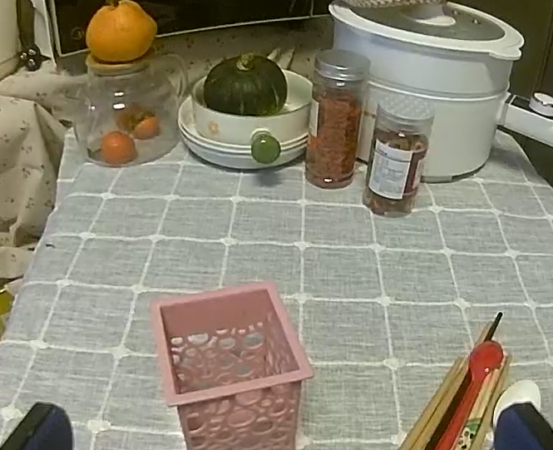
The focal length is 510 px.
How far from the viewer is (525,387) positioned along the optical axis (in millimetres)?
338

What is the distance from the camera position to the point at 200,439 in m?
0.27

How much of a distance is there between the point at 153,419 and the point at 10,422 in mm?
111

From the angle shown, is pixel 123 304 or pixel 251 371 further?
pixel 123 304

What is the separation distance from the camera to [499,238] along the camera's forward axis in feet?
1.67

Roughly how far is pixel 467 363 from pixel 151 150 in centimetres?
43.4

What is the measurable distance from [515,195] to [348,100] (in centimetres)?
24.2

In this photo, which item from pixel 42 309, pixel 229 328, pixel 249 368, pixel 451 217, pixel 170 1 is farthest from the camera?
pixel 170 1

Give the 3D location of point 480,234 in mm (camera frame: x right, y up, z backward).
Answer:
(217, -7, -515)

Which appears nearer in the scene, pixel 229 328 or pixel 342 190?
pixel 229 328

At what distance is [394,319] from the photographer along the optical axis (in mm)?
419

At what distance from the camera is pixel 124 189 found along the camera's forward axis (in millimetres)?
559

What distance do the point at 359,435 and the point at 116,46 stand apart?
45.6cm

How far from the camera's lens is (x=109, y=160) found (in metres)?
0.59

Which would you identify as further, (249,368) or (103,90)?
(103,90)

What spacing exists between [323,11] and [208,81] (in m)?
0.25

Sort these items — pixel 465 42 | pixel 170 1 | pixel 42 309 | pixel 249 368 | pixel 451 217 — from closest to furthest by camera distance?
pixel 249 368, pixel 42 309, pixel 465 42, pixel 451 217, pixel 170 1

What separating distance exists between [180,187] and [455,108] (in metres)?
0.31

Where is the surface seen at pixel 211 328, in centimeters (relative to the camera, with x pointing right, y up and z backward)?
(-4.1, -6.4, -31.2)

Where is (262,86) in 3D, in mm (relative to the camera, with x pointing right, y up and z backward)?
(-16, 159, -573)

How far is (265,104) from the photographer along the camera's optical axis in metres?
0.57

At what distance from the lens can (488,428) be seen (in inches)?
12.95

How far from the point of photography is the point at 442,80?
49.9 cm
